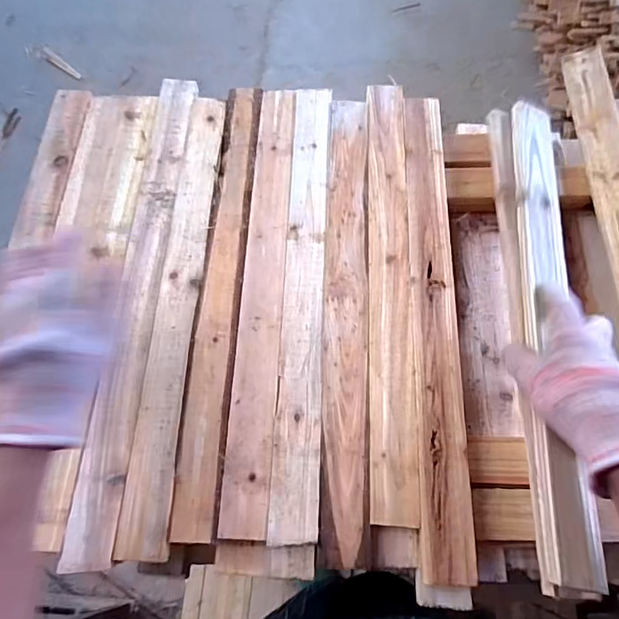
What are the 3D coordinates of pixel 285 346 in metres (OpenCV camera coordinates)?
(-0.023, 0.035, 0.444)

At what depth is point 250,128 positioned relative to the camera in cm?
54.8

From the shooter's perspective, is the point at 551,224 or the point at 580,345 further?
the point at 551,224

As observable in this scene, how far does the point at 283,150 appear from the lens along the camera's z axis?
0.535 metres

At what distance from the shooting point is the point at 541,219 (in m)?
0.480

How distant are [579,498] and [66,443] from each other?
0.381 metres

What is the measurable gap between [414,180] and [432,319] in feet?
0.532

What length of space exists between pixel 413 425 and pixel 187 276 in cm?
26.1

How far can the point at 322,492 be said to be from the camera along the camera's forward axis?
0.391 metres

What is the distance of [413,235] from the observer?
0.486 m

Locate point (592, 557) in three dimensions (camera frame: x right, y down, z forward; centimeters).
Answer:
(20.9, 18.4, 34.5)

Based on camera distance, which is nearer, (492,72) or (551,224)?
(551,224)

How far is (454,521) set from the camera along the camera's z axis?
14.88 inches

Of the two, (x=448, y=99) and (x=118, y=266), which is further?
(x=448, y=99)

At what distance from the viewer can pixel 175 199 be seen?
51.2 centimetres

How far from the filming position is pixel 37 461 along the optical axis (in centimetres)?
31.0

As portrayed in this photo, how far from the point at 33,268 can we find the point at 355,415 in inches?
11.08

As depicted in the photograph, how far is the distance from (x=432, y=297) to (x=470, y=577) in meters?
0.241

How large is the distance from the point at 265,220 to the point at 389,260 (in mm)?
137

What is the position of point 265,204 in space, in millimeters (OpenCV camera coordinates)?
(-47, -112, 508)

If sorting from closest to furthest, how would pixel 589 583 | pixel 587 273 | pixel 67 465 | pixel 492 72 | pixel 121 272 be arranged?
pixel 589 583, pixel 67 465, pixel 121 272, pixel 587 273, pixel 492 72

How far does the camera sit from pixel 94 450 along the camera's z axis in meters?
0.407

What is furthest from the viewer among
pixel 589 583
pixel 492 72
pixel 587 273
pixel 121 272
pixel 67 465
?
pixel 492 72
